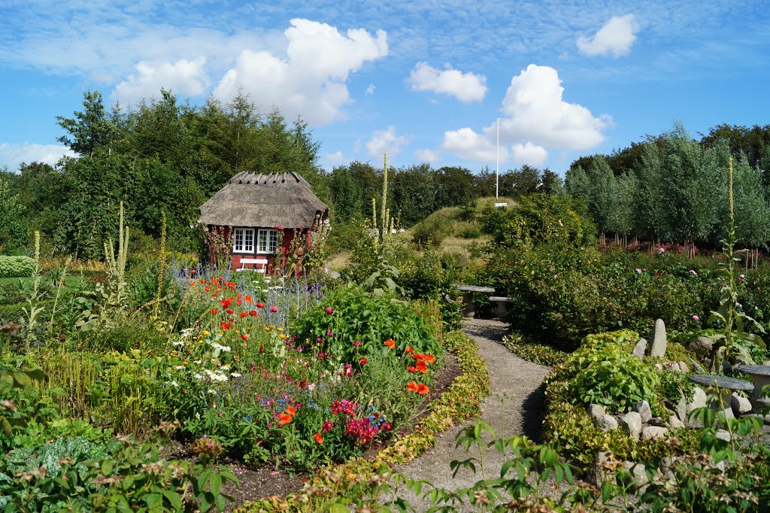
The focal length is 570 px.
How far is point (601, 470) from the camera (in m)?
4.37
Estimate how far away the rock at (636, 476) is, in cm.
424.6
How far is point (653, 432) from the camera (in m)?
4.66
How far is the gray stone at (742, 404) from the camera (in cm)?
539.5
